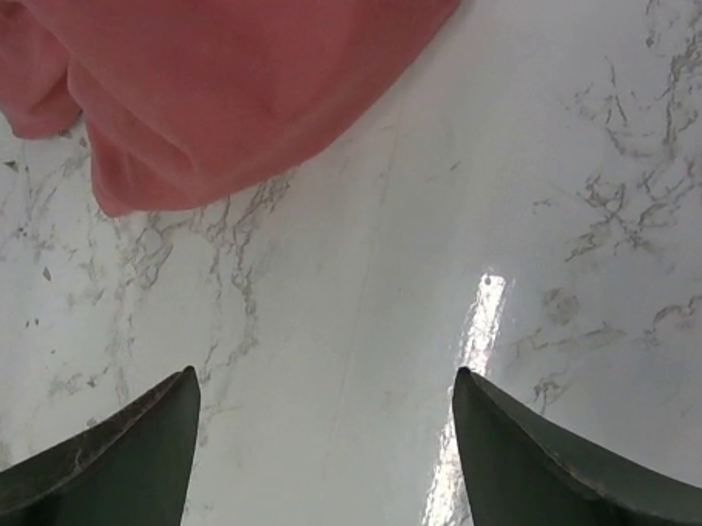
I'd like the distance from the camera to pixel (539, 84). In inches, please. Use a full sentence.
From the viewpoint of this photo, pixel (539, 84) is 8.9 in away.

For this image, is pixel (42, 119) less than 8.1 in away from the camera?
nope

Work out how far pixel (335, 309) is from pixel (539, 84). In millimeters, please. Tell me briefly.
Straight-line distance, pixel (335, 309) to pixel (539, 84): 121 mm.

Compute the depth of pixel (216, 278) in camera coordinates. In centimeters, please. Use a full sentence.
Pixel (216, 278) appears at a camera distance of 30.7 cm.

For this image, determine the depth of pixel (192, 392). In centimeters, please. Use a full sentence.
Pixel (192, 392) appears at a camera distance of 14.3 cm.

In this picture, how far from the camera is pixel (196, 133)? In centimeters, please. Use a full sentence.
Pixel (196, 133) is at a depth of 26.0 cm.

